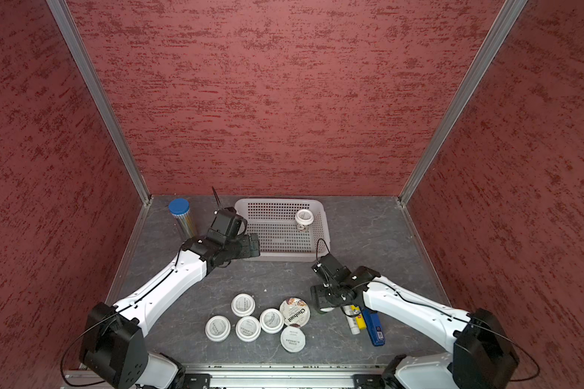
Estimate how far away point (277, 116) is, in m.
0.964
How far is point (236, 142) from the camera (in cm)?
104.9
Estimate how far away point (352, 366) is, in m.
0.820
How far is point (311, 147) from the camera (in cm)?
106.7
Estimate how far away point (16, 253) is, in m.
0.615
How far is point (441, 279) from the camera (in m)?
1.028
